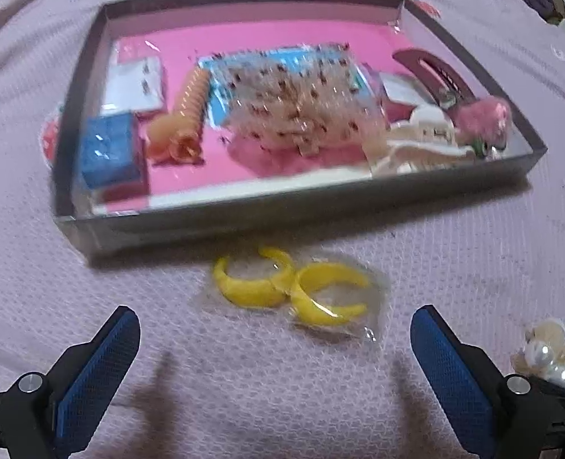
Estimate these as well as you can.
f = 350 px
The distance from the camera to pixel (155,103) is 8.0 in.
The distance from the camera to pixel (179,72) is 9.2 in.
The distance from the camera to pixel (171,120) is 7.2 in.
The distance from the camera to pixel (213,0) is 10.3 in.
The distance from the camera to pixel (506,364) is 6.1 in.
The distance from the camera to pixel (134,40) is 10.0 in.
